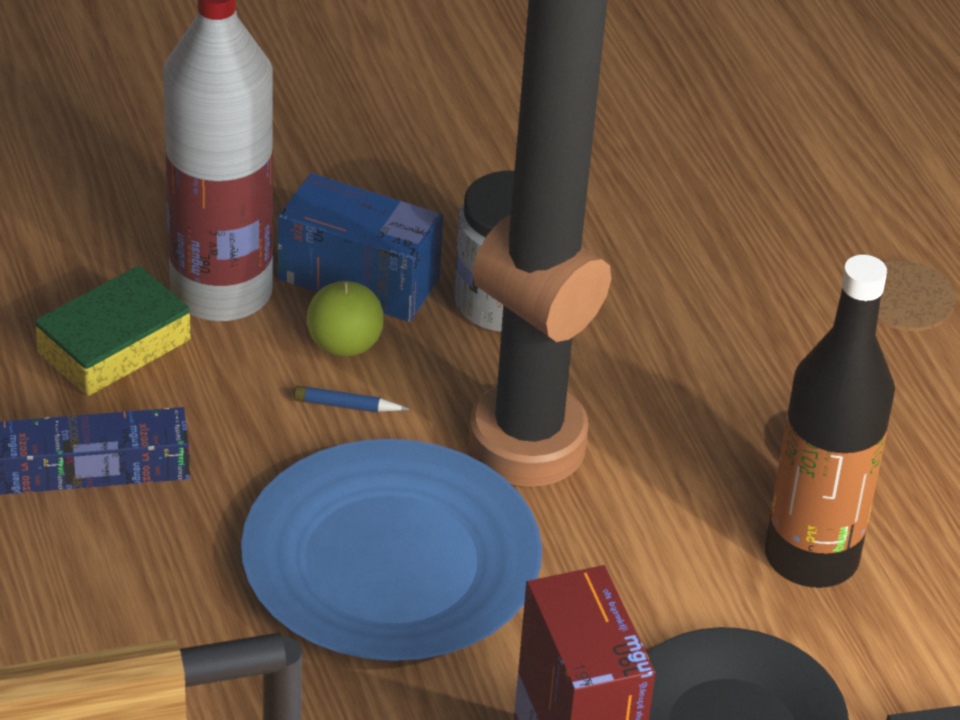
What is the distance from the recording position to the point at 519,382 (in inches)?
90.09

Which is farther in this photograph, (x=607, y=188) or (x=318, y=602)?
(x=607, y=188)

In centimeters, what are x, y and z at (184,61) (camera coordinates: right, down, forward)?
(-23.4, -23.6, 230.5)

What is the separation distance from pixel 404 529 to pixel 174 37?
668mm

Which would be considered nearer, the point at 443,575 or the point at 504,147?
the point at 443,575

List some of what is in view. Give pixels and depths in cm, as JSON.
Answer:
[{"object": "plate", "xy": [391, 549], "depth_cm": 227.9}, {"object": "bottle", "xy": [833, 441], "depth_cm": 216.7}]

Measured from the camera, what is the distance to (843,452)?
7.131 feet

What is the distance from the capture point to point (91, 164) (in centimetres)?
260.5

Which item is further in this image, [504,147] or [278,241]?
[504,147]

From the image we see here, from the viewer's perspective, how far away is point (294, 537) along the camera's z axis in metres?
2.278

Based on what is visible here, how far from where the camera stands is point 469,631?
2.207 m

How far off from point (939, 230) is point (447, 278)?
0.447 meters

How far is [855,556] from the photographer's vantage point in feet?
7.453

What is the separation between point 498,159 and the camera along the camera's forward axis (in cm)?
263.8

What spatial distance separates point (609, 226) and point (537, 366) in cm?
33.7

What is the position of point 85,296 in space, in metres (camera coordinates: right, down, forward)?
(-0.328, -0.053, 2.424)

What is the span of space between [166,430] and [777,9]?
84.2cm

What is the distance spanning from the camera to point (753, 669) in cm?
220.2
